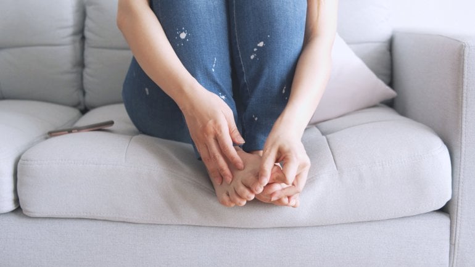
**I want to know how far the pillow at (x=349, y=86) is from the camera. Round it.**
About 1.6 m.

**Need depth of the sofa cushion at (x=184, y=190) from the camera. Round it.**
About 1.2 m.

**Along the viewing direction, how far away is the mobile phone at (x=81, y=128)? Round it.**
About 1.4 m.

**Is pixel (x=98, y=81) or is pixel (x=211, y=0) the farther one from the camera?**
Pixel (x=98, y=81).

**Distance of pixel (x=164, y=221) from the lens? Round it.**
About 1.3 m.

